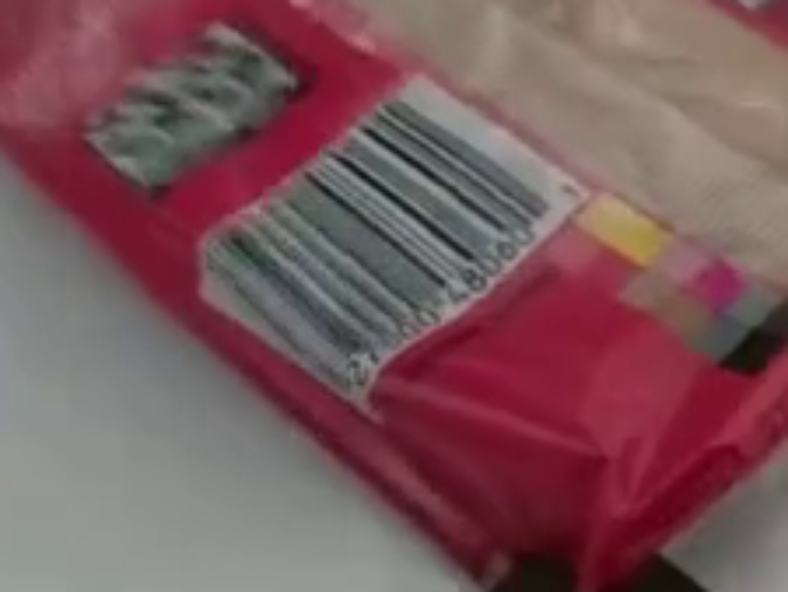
<question>To pick up the barcode located at (394, 232), how wide is it across?</question>
<answer>Approximately 3.4 centimetres</answer>
